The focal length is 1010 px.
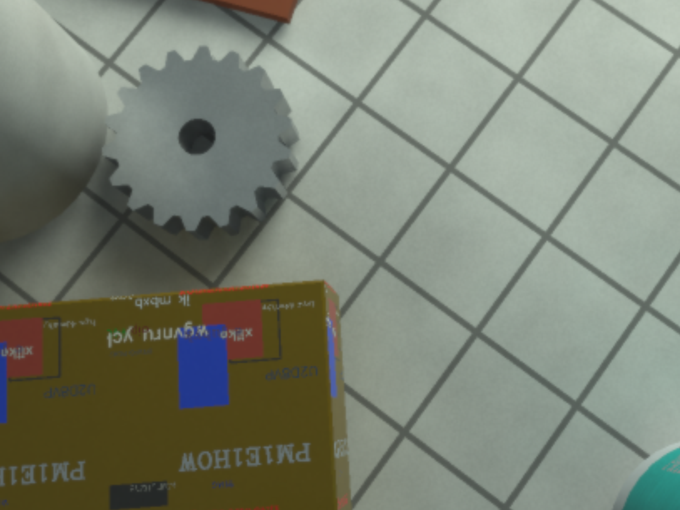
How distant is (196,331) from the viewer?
26.1 cm

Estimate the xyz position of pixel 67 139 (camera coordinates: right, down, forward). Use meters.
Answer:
(-0.074, -0.032, 0.283)

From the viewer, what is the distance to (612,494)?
0.905 ft

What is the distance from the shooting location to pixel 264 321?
25.9 centimetres

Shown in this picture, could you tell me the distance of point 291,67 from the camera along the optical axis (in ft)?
1.003

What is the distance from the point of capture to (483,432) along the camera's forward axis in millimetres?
282

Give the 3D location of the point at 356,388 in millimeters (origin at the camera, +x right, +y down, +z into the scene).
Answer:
(5, 38, 288)

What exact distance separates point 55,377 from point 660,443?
0.529ft

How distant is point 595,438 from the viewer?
0.914 feet

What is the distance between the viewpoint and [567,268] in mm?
287

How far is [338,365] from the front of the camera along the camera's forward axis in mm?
277
